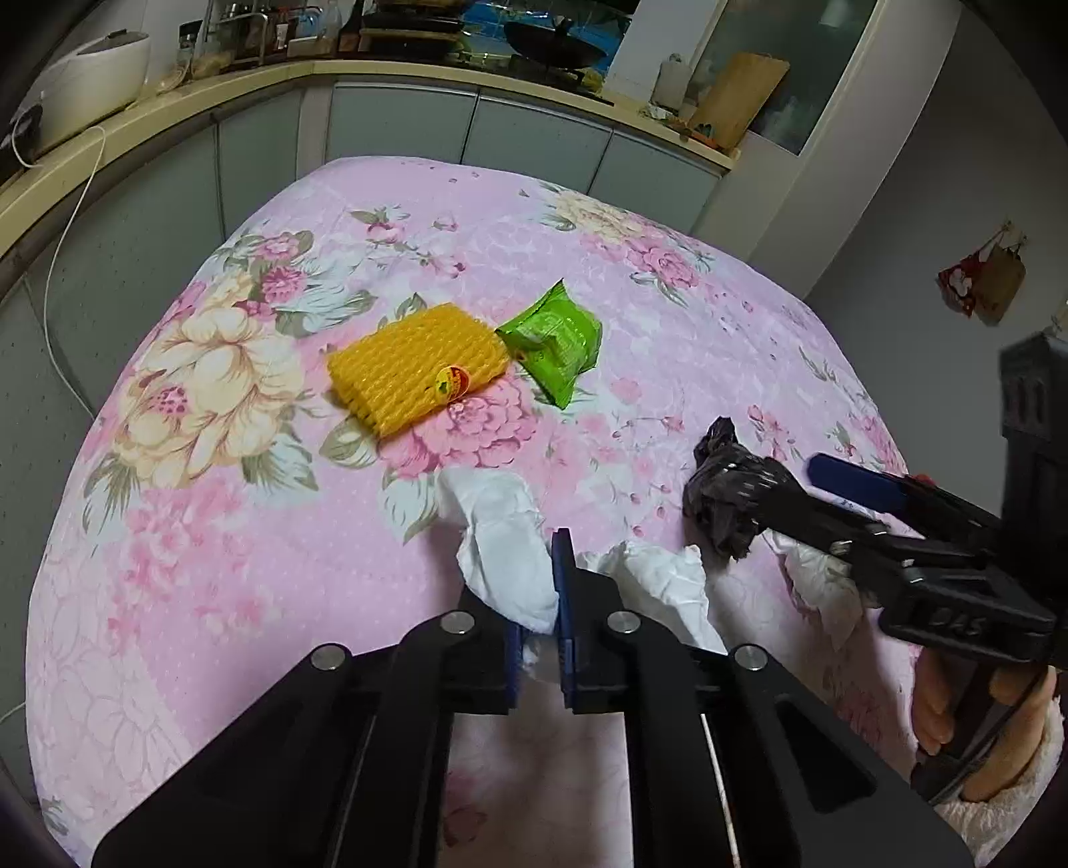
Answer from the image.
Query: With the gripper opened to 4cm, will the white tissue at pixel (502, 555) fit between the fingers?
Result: yes
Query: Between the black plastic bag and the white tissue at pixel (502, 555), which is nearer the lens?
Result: the white tissue
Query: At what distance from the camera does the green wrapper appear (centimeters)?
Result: roughly 19.7cm
